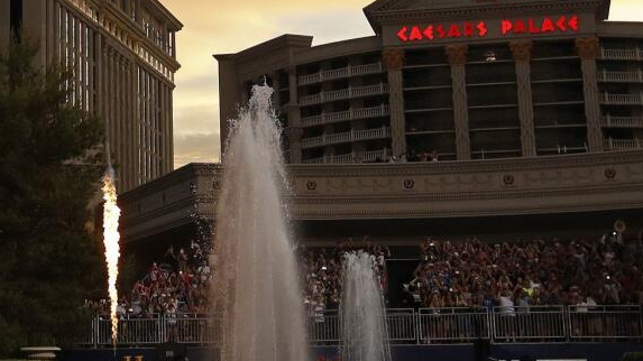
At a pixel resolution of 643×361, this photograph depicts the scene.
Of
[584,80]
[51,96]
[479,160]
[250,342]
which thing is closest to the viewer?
[250,342]

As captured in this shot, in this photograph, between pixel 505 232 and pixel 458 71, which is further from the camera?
pixel 458 71

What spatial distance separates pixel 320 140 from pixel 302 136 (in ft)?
5.16

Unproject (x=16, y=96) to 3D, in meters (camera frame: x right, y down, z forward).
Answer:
(-9.79, -2.67, 38.19)

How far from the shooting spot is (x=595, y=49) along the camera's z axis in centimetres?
7089

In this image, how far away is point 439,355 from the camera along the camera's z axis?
3142cm

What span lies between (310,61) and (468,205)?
28.7 metres

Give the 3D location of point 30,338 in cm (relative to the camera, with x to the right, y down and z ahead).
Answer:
(-852, 461, 3530)

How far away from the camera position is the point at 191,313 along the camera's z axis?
113ft

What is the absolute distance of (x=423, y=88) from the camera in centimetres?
7349

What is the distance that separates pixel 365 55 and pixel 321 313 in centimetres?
4473

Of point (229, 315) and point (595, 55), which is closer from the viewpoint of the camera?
point (229, 315)

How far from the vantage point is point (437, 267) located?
1633 inches

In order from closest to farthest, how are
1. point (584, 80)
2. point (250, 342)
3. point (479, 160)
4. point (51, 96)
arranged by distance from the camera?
point (250, 342) < point (51, 96) < point (479, 160) < point (584, 80)

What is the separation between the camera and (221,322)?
32638mm

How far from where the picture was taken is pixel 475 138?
73271 millimetres

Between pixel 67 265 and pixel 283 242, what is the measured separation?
1069cm

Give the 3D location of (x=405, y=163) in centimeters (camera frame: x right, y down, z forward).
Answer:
(359, -75, 5163)

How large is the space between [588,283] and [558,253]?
11.8 ft

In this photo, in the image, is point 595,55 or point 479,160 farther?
point 595,55

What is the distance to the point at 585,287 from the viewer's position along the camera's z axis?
38.7 meters

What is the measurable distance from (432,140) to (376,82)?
5145 mm

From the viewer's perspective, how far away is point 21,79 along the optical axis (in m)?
40.1
